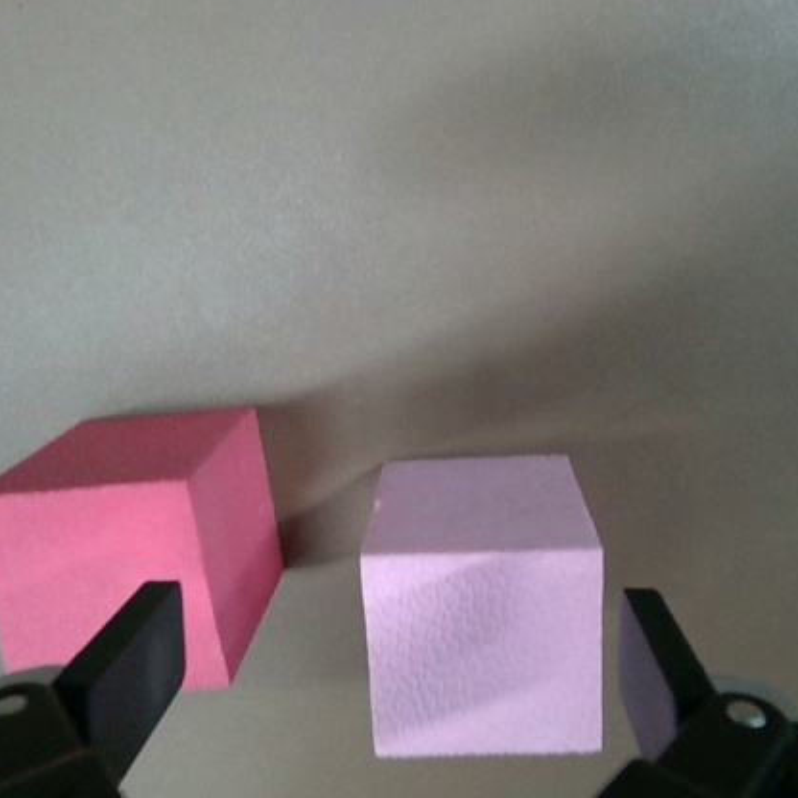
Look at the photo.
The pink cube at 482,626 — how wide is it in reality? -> 0.060 m
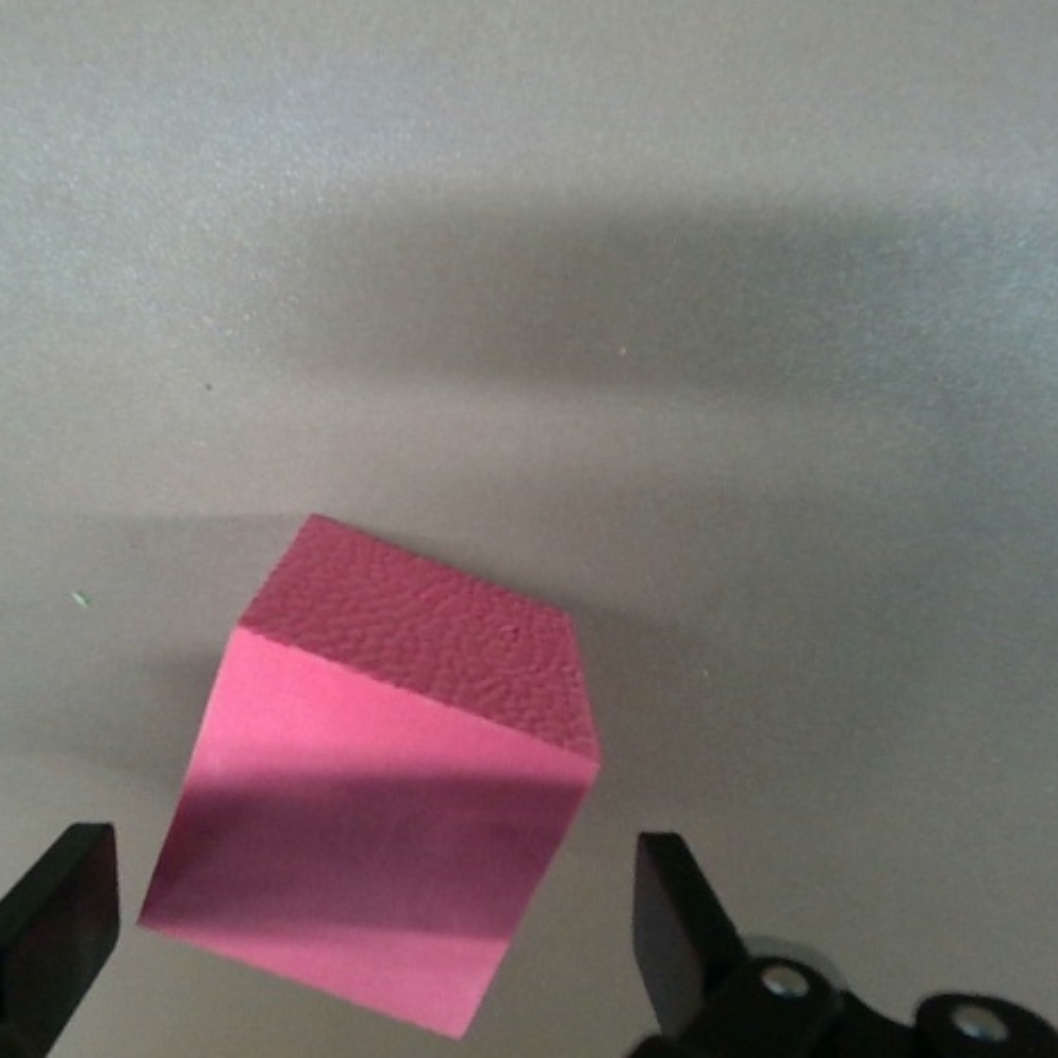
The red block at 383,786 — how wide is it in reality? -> 0.059 m
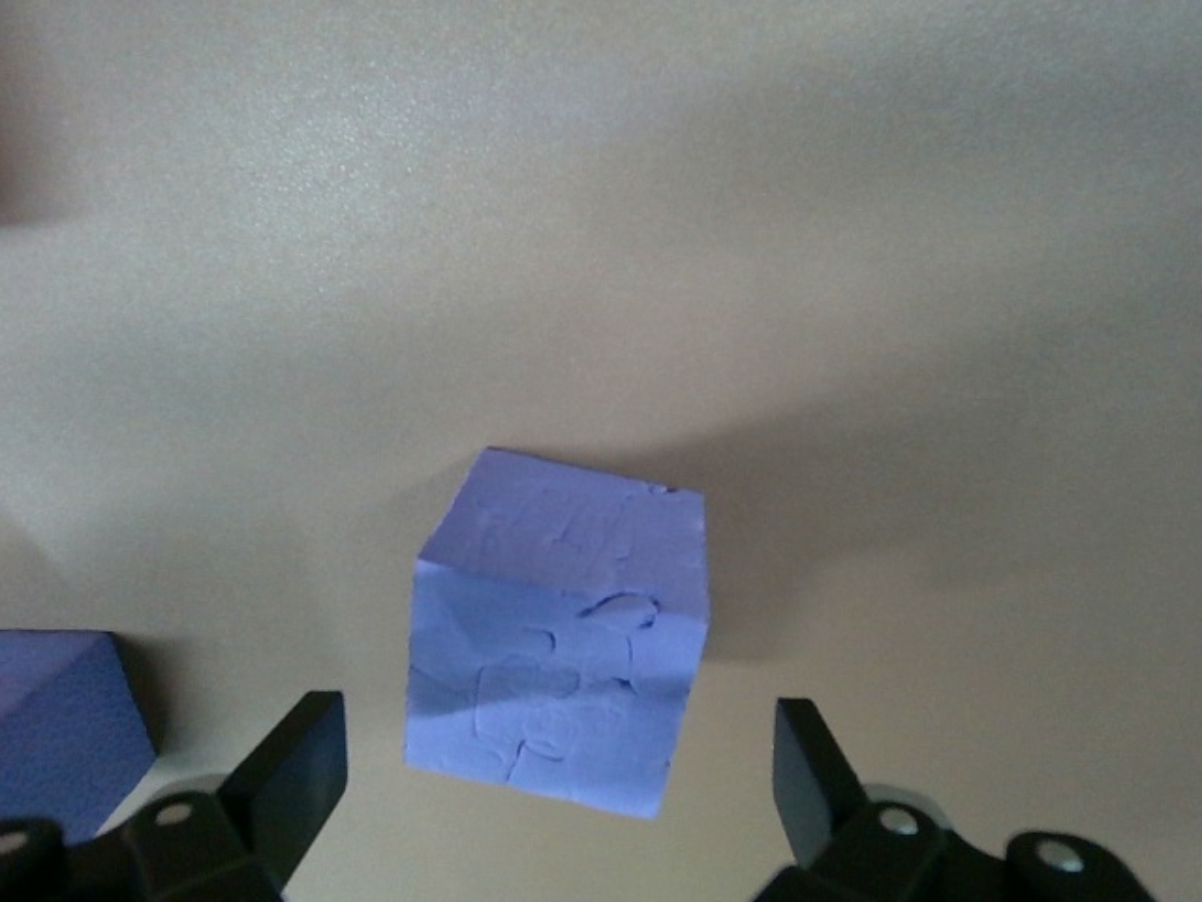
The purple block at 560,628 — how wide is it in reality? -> 0.060 m
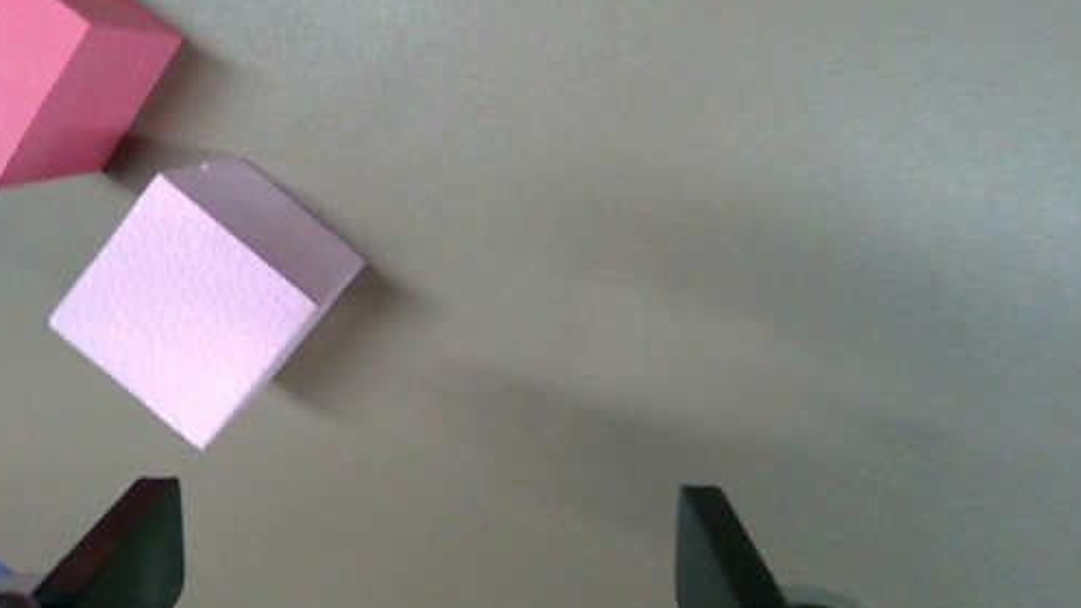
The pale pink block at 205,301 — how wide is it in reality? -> 0.062 m
